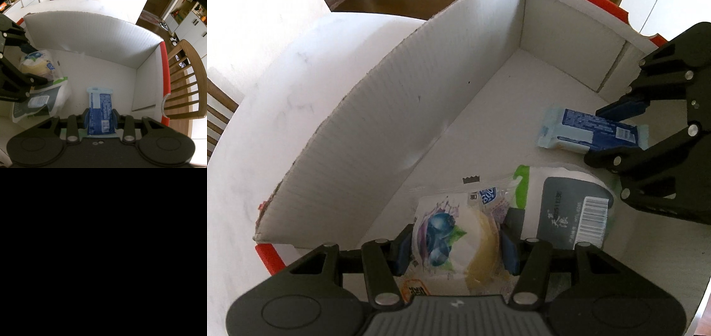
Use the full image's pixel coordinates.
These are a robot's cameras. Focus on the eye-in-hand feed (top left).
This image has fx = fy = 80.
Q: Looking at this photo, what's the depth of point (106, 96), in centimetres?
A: 14.4cm from the camera.
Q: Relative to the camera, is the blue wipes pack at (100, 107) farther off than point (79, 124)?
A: yes
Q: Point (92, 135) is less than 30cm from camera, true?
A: yes
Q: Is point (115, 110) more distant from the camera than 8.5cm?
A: yes
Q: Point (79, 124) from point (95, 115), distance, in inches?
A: Roughly 1.5in.
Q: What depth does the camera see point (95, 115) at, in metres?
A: It's 0.120m away.
